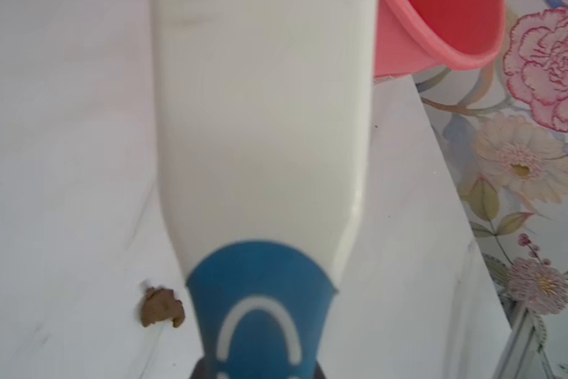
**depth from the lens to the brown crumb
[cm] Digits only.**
29.4

